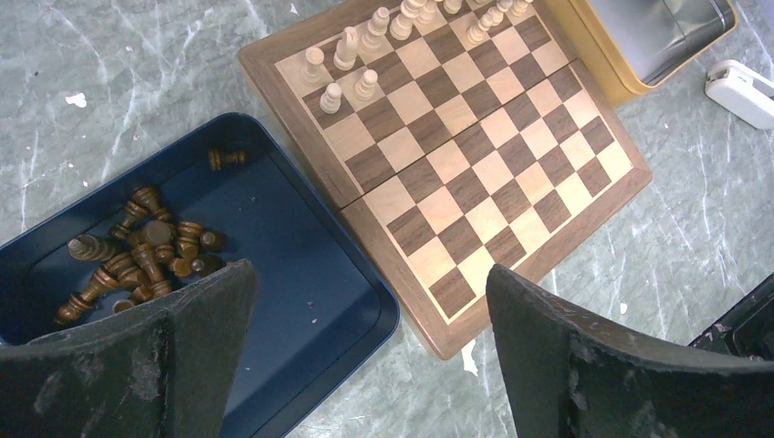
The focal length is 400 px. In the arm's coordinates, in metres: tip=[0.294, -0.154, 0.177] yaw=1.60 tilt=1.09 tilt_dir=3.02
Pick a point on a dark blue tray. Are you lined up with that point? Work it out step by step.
Dark blue tray: at (326, 307)
Spot straight below the gripper: (318, 280)
Gap right in the image ≈ 0.007 m
Gap up in the image ≈ -0.021 m
Image right, in the arm's axes = (cos(yaw), sin(yaw)) = (cos(1.60), sin(1.60)) = (-0.029, 1.000)
Image up, in the arm's axes = (-sin(yaw), cos(yaw)) = (-1.000, -0.029)
Move = gap right × image right + gap up × image up = 0.007 × (-0.029, 1.000) + (-0.021) × (-1.000, -0.029) = (0.021, 0.008) m
New position = tip + move = (0.294, -0.154) + (0.021, 0.008) = (0.315, -0.146) m
Distance to move = √(0.021² + 0.008²) = 0.022 m
Lined up (within 0.02 m)? 0.022 ≥ 0.02, so no
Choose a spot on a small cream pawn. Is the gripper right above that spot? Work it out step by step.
Small cream pawn: at (331, 96)
Spot straight below the gripper: (318, 280)
Gap right in the image ≈ -0.001 m
Gap up in the image ≈ 0.131 m
Image right, in the arm's axes = (cos(yaw), sin(yaw)) = (cos(1.60), sin(1.60)) = (-0.029, 1.000)
Image up, in the arm's axes = (-sin(yaw), cos(yaw)) = (-1.000, -0.029)
Move = gap right × image right + gap up × image up = -0.001 × (-0.029, 1.000) + 0.131 × (-1.000, -0.029) = (-0.131, -0.005) m
New position = tip + move = (0.294, -0.154) + (-0.131, -0.005) = (0.163, -0.159) m
Distance to move = √((-0.131)² + (-0.005)²) = 0.131 m
Lined up (within 0.02 m)? 0.131 ≥ 0.02, so no
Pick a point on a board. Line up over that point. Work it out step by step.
Board: at (485, 164)
Spot straight below the gripper: (318, 280)
Gap right in the image ≈ 0.136 m
Gap up in the image ≈ 0.100 m
Image right, in the arm's axes = (cos(yaw), sin(yaw)) = (cos(1.60), sin(1.60)) = (-0.029, 1.000)
Image up, in the arm's axes = (-sin(yaw), cos(yaw)) = (-1.000, -0.029)
Move = gap right × image right + gap up × image up = 0.136 × (-0.029, 1.000) + 0.100 × (-1.000, -0.029) = (-0.104, 0.133) m
New position = tip + move = (0.294, -0.154) + (-0.104, 0.133) = (0.190, -0.021) m
Distance to move = √((-0.104)² + 0.133²) = 0.169 m
Already lined up (within 0.02 m)? 0.169 ≥ 0.02, so no
